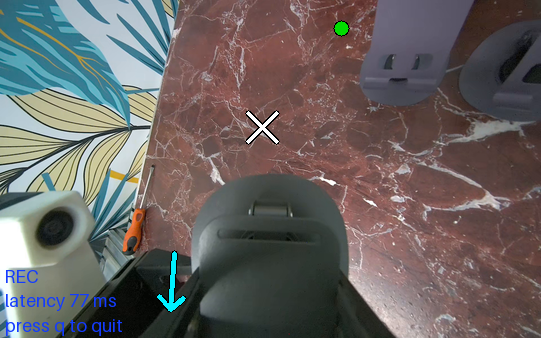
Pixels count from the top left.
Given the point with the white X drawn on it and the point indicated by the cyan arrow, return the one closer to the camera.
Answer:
point indicated by the cyan arrow
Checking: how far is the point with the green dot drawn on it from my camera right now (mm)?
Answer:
256
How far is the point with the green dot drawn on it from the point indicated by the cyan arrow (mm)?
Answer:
319
